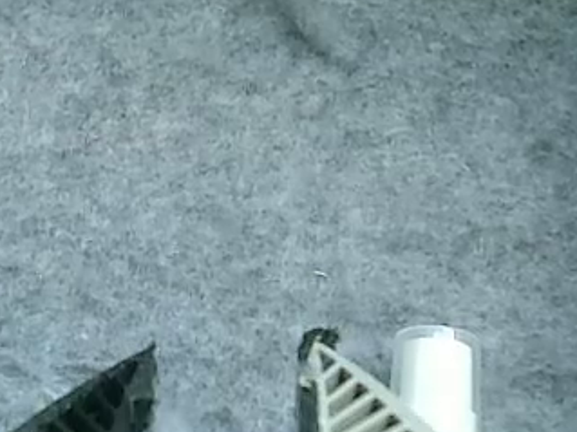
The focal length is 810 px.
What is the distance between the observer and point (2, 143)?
0.658ft

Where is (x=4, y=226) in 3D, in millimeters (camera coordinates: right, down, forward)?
(-68, 2, 191)

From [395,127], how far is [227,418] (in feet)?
0.28

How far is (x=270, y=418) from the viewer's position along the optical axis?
0.18 m

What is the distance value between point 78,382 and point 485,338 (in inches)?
3.58

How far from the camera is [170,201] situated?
0.20 m

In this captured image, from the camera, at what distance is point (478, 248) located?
0.20 m

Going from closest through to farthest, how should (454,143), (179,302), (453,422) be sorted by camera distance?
(453,422), (179,302), (454,143)

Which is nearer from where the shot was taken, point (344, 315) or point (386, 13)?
point (344, 315)

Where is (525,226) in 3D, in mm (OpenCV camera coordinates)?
(55, 3, 201)

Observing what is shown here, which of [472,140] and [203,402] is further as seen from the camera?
[472,140]

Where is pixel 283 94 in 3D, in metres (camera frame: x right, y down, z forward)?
(-0.002, -0.031, 0.212)

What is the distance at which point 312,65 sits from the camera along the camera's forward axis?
0.22 m

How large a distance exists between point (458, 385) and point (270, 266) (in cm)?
5.0

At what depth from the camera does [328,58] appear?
218 mm

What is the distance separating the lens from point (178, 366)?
17.9cm

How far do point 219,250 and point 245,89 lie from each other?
0.149ft

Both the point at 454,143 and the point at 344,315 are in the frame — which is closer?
the point at 344,315

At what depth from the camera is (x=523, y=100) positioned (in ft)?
0.71

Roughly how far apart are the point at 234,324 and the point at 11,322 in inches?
2.02

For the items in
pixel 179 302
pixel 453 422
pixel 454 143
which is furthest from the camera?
pixel 454 143

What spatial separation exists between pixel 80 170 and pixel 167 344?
5.0 cm

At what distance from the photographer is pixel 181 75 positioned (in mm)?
213
